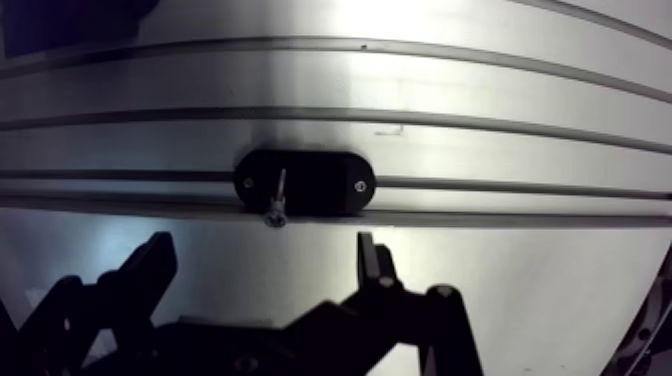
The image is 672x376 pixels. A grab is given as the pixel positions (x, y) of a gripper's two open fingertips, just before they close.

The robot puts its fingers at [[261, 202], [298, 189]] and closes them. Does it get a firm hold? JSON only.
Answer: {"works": true}

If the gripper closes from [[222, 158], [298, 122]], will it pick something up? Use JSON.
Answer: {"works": false, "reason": "misses"}

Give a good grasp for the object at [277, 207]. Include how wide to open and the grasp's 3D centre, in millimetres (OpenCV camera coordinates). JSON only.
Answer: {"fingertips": [[257, 192], [305, 193]], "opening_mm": 34, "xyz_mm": [-35, -4, 265]}

